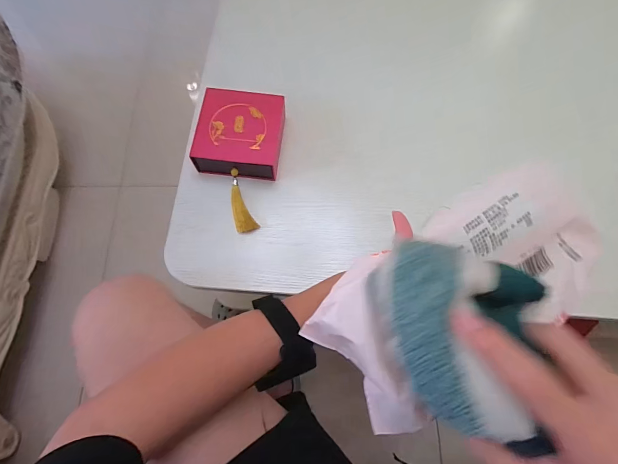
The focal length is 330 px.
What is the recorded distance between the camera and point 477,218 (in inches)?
10.13

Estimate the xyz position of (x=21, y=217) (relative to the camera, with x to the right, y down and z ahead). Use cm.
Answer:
(-60.0, -3.1, 69.2)

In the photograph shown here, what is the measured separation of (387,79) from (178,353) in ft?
3.745

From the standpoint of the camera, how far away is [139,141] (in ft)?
3.738

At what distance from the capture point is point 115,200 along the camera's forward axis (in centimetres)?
89.7

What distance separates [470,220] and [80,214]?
92.7cm

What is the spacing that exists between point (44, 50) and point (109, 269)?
1.280m

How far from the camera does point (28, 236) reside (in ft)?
2.333

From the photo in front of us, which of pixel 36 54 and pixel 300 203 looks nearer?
pixel 300 203

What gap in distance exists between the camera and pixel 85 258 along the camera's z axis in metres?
0.839

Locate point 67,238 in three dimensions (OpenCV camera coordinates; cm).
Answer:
(-60.1, 1.6, 82.5)

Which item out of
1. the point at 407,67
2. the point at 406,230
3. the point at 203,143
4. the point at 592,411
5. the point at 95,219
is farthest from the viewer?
the point at 407,67

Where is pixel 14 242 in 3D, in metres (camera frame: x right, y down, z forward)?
(-0.601, 0.020, 0.677)

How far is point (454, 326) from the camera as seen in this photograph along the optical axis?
0.592 feet

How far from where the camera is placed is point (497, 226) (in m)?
0.259

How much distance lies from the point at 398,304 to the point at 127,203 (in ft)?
3.030

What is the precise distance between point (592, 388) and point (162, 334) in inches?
13.01

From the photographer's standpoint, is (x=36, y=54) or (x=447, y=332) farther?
(x=36, y=54)

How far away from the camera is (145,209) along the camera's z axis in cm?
96.9

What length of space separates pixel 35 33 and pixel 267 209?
5.713ft

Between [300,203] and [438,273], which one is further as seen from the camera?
[300,203]

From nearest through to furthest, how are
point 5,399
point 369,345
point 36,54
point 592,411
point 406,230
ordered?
point 592,411, point 369,345, point 406,230, point 5,399, point 36,54

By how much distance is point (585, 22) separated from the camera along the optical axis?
80.3cm
